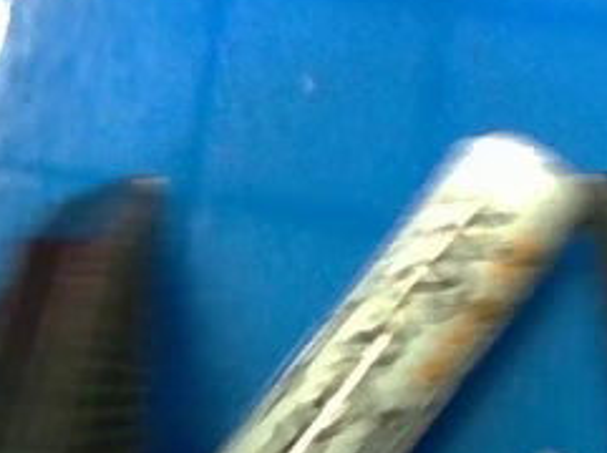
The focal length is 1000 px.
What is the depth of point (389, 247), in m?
0.104
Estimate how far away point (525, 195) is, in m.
0.101
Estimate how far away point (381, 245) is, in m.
0.109
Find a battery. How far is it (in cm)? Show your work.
Position in the image: (341, 419)
Opposite edges: (327, 320), (443, 405)
Size in pixels = sqrt((443 - 327)^2 + (405 - 320)^2) = 144 px
Real size: about 1.4 cm
Distance from the camera = focal length * real size / size in pixels = 1000 * 1.4 / 144 = 9.7 cm
